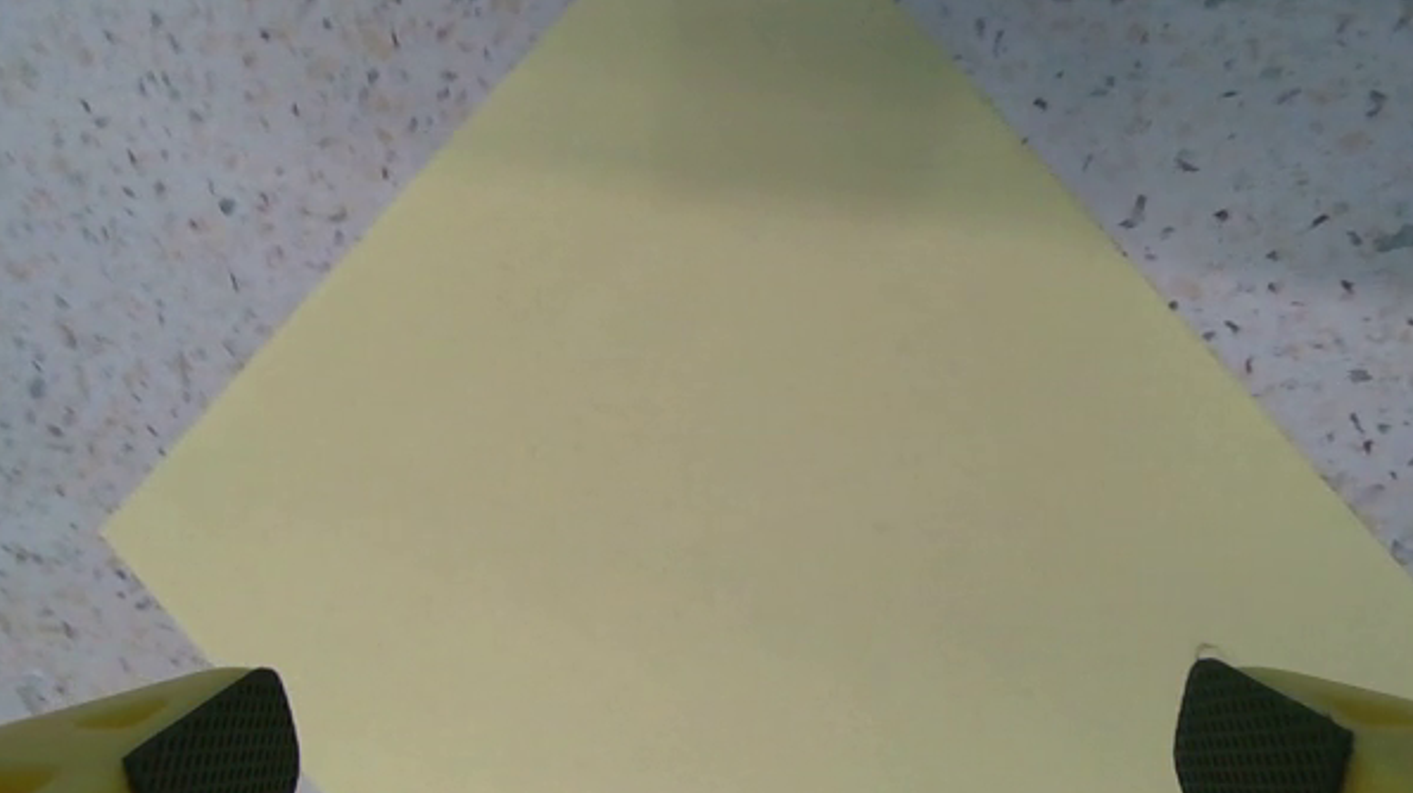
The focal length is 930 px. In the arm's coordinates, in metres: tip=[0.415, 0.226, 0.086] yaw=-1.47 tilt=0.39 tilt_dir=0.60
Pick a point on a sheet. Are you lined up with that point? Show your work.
Sheet: pixel (768, 502)
Going straight down, the gripper lands at: (816, 515)
Gap right in the image ~ -0.008 m
Gap up in the image ~ 0.002 m
Image right, in the arm's axes = (cos(yaw), sin(yaw)) = (cos(-1.47), sin(-1.47)) = (0.101, -0.995)
Image up, in the arm's axes = (-sin(yaw), cos(yaw)) = (0.995, 0.101)
Move = gap right * image right + gap up * image up = -0.008 * (0.101, -0.995) + 0.002 * (0.995, 0.101) = (0.001, 0.008) m
Goal = tip + move = (0.415, 0.226) + (0.001, 0.008) = (0.416, 0.234) m
Distance to move = sqrt(0.001**2 + 0.008**2) = 0.008 m
Lined up (within 0.02 m)? 0.008 < 0.02, so yes
